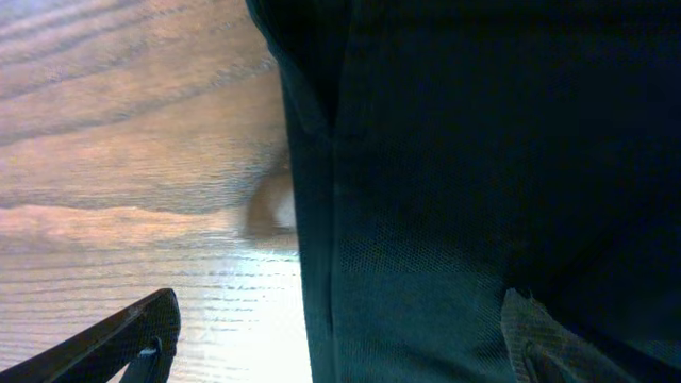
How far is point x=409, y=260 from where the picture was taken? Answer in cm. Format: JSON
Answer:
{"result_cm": 10.0}
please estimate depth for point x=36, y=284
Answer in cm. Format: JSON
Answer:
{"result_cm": 15.4}
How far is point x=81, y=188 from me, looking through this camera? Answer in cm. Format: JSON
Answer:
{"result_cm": 13.4}
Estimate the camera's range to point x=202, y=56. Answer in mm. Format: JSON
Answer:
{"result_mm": 108}
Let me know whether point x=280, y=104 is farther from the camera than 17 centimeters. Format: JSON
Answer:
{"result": false}
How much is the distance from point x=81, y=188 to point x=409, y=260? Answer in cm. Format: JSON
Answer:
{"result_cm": 12.8}
